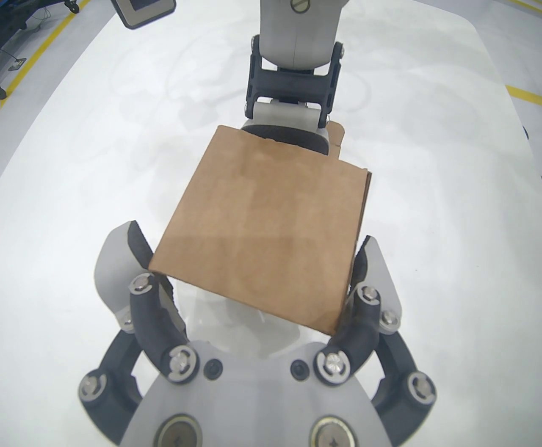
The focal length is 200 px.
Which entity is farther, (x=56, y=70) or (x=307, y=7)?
(x=56, y=70)

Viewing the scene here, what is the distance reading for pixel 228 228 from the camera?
9.6cm

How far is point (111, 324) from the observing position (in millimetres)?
146

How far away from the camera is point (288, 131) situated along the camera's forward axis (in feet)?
0.385

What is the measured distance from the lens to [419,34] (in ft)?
0.896

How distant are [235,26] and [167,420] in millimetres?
387

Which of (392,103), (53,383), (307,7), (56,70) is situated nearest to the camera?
(307,7)

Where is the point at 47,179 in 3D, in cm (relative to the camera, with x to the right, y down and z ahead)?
(-20.7, -4.7, 18.4)

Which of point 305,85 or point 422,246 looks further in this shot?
point 422,246

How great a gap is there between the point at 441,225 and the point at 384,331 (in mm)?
165

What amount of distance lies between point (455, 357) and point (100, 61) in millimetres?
484

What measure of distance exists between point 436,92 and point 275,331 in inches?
13.25

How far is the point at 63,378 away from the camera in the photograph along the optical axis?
13.2cm

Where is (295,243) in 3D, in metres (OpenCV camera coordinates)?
(0.017, 0.008, 0.093)

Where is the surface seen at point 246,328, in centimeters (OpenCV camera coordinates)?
(-0.9, 7.5, 14.7)

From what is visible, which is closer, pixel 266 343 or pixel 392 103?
pixel 266 343

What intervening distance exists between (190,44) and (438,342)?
411 millimetres

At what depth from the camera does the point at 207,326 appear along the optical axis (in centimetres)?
14.7

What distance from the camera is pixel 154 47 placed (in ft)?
0.806

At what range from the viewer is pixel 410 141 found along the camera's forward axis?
0.688 feet

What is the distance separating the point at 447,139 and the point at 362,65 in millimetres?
137

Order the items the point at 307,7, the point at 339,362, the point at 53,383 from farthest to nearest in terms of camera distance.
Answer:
the point at 53,383 → the point at 307,7 → the point at 339,362

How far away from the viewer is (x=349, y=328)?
0.069 m
